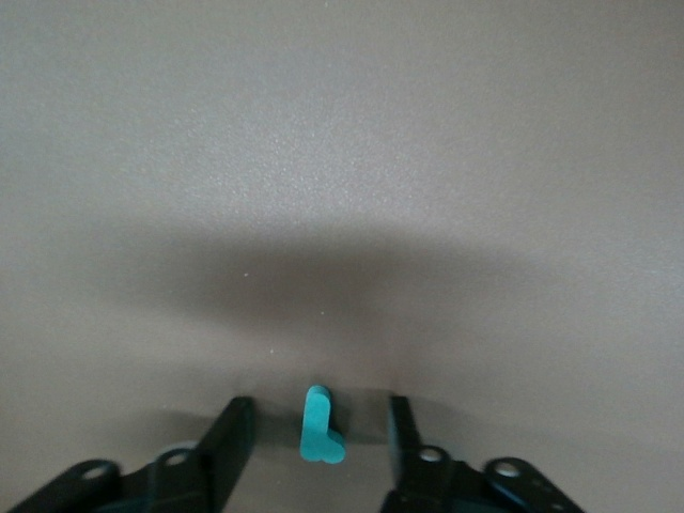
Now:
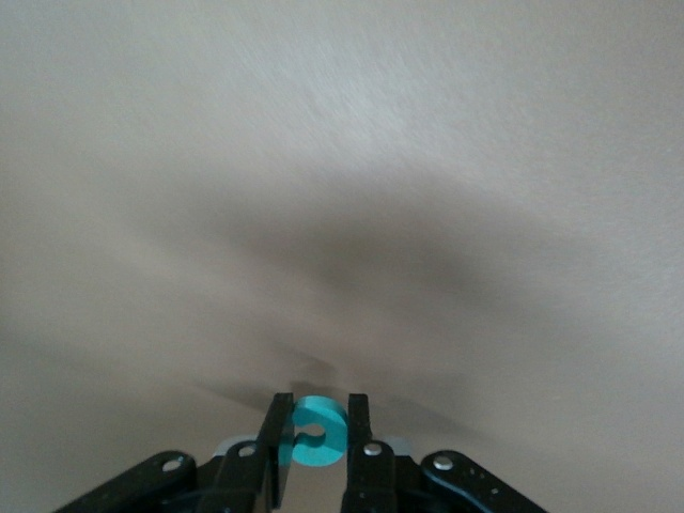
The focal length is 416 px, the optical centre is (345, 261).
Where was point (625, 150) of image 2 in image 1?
[616, 278]
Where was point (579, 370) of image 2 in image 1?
[631, 489]
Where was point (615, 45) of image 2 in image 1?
[582, 193]
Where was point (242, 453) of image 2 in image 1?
on the gripper
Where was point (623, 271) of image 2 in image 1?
[645, 386]
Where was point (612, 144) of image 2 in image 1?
[604, 276]
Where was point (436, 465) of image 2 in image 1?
on the gripper
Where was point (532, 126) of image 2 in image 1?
[529, 276]
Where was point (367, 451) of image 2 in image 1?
on the gripper
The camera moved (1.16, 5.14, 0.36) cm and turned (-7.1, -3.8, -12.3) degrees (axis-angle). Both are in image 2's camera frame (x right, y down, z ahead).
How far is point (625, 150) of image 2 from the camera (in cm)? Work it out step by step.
Same point in image 1: (616, 278)
Lens distortion: small
Corrected for the turn = (616, 278) rotated by (7.1, 3.8, 12.3) degrees = (650, 289)
Parallax in y = 289 - 150 = 139 px
Pixels from centre = 289 - 261 = 28 px
Depth = (focal length * move down - pixels from centre * move ahead) / parallax = (416 * 5.14 - 28 * 0.36) / 139 = (2138.24 - 10.08) / 139 = 2128.16 / 139 = 15.3 cm
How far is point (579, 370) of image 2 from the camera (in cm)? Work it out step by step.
Same point in image 1: (631, 489)
Lens distortion: small
Corrected for the turn = (631, 489) rotated by (7.1, 3.8, 12.3) degrees = (603, 490)
Parallax in y = 490 - 370 = 120 px
Pixels from centre = 490 - 261 = 229 px
Depth = (focal length * move down - pixels from centre * move ahead) / parallax = (416 * 5.14 - 229 * 0.36) / 120 = (2138.24 - 82.44) / 120 = 2055.8 / 120 = 17.1 cm
